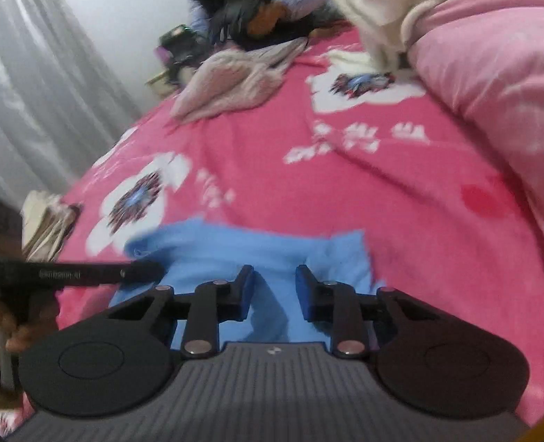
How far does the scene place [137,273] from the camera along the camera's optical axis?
0.623 ft

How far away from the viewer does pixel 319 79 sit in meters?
0.41

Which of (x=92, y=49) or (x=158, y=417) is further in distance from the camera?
(x=92, y=49)

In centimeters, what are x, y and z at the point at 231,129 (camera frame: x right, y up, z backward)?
(-6.7, 14.9, -40.1)

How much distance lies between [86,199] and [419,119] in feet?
2.32

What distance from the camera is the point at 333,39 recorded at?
0.60 metres

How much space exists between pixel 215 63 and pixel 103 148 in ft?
4.82

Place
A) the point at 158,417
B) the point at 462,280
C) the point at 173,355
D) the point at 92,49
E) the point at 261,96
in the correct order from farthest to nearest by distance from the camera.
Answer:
1. the point at 92,49
2. the point at 261,96
3. the point at 462,280
4. the point at 173,355
5. the point at 158,417

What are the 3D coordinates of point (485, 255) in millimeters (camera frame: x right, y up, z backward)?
(137, -23, -125)

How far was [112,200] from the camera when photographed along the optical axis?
1.452ft

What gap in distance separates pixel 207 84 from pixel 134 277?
399 mm

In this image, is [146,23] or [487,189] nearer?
[487,189]

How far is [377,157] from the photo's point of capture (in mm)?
217

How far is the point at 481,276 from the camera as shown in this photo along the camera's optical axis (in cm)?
11.9

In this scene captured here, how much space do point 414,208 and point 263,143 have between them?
0.700 feet

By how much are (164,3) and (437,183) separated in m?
2.02

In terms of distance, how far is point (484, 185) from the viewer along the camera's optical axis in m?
0.15

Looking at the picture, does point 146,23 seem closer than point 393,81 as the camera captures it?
No

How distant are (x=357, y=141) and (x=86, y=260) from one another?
422 millimetres

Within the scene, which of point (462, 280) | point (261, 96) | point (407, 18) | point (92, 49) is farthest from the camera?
point (92, 49)

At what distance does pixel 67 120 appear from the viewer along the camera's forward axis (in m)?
1.22

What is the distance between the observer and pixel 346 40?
0.56 meters

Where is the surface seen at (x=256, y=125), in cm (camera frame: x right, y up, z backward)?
(-2.4, 14.4, -37.3)
